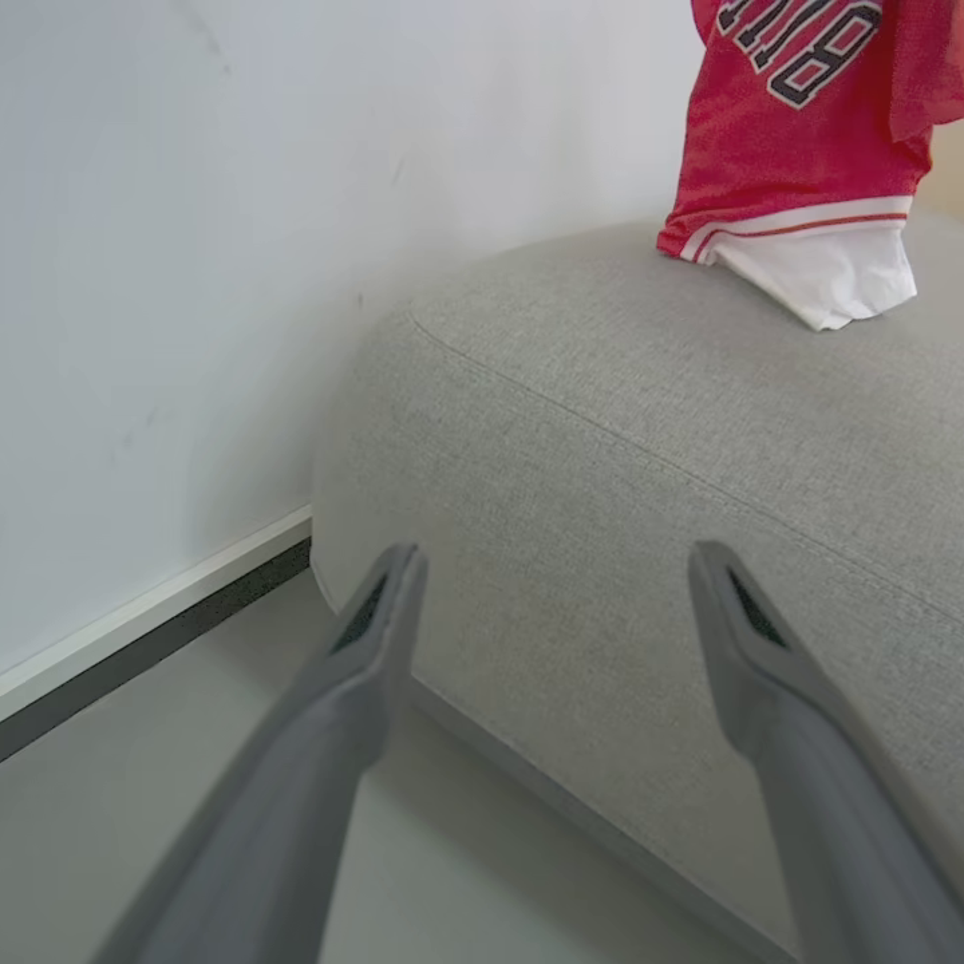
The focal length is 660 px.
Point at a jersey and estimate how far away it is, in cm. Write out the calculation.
Position in the image: (808, 122)
Endpoints: (684, 135), (929, 171)
Apparent span = √((929 - 684)² + (171 - 135)²) = 248 px
Physical span ≈ 14.3 cm
Distance from the camera = focal length × physical span / apparent span = 660 × 14.3 / 248 = 38.1 cm
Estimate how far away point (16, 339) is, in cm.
32.7
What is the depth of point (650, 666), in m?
0.327
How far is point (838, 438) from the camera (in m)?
0.325
